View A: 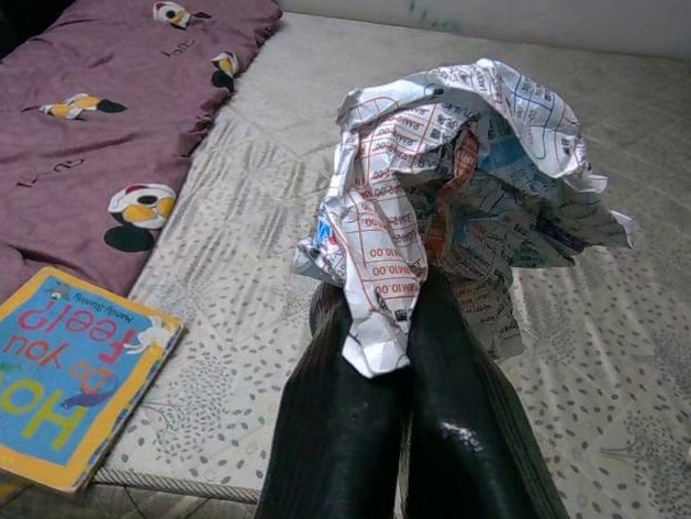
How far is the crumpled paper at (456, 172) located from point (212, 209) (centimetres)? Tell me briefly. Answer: roughly 60.5 centimetres
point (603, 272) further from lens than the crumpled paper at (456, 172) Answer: Yes.
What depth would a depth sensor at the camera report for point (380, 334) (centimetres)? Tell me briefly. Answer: Depth: 6.4 centimetres.
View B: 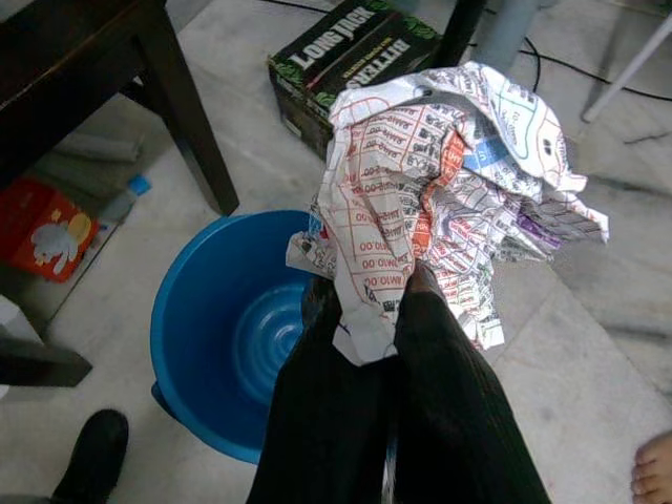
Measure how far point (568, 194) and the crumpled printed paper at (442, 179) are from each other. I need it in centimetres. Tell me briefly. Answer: I'd say 2.9 centimetres.
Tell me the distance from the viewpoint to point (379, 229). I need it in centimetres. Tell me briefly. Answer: Around 7.4 centimetres.
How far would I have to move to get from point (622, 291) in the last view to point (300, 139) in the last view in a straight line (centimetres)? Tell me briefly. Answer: Estimated: 61.7 centimetres.
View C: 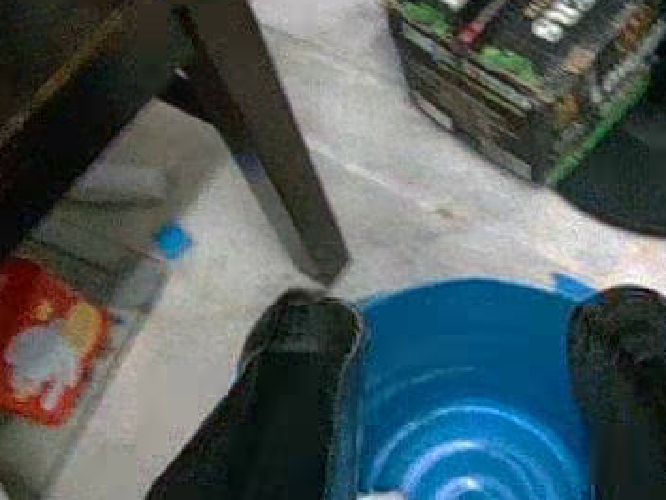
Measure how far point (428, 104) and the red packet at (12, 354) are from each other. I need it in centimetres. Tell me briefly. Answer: Around 42.7 centimetres.
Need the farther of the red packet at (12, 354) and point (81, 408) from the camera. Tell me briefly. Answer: The farther one is point (81, 408).
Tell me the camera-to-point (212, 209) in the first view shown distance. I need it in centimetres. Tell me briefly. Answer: I'd say 65.6 centimetres.
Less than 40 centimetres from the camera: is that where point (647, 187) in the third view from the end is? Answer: No.
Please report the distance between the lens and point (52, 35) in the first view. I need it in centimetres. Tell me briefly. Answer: Approximately 98.4 centimetres.
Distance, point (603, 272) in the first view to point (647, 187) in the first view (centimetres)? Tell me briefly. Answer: Approximately 29.5 centimetres.
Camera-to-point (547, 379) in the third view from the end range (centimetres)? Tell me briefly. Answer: It's about 49.1 centimetres away.
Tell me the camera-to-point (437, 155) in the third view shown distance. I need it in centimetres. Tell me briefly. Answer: Close to 75.9 centimetres.
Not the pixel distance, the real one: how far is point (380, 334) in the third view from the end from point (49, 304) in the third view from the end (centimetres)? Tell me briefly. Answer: approx 51.3 centimetres
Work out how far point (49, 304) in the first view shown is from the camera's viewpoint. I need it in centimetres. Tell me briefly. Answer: Around 46.8 centimetres.
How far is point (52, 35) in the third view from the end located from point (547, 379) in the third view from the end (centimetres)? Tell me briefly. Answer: 117.9 centimetres
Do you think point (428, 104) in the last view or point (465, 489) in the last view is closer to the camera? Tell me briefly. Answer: Point (465, 489) in the last view sits closer.
